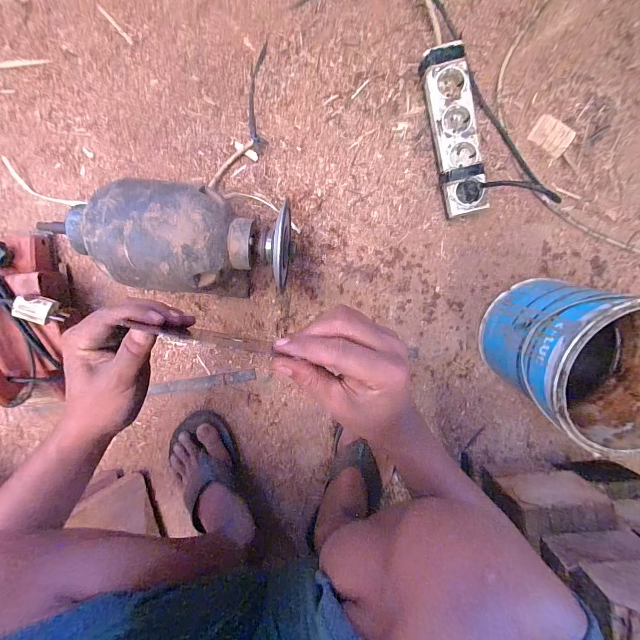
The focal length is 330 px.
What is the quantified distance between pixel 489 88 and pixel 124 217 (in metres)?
0.606

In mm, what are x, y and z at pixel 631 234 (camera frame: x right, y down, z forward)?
(539, -148, 575)

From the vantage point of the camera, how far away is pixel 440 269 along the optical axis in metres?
0.566

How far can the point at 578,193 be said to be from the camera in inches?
22.37

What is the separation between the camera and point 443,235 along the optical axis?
56.8cm

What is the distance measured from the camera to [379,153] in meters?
0.560

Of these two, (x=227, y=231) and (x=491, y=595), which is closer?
(x=491, y=595)

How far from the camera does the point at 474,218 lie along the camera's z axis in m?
0.570

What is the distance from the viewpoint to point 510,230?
57.0 cm

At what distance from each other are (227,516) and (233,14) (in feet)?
2.731

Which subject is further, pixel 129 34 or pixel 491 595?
pixel 129 34

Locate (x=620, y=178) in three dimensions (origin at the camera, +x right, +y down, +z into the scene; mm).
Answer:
(514, -243, 569)

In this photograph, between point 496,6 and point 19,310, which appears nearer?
point 19,310

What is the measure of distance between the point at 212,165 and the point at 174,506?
0.612 meters

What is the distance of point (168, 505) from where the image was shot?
0.605 m

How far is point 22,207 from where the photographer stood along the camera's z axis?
22.67 inches

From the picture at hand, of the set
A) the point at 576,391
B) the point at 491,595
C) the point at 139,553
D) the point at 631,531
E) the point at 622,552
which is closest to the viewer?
the point at 491,595

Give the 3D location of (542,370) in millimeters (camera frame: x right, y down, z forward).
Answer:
(272, 61, 406)

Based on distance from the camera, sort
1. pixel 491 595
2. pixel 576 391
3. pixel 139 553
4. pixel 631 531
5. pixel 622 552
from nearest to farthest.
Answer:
pixel 491 595 < pixel 139 553 < pixel 622 552 < pixel 631 531 < pixel 576 391

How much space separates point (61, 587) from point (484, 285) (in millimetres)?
623

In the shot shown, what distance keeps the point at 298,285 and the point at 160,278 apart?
0.757 ft

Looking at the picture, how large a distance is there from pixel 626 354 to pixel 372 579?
52.2cm

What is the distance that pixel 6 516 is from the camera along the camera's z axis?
0.276 meters
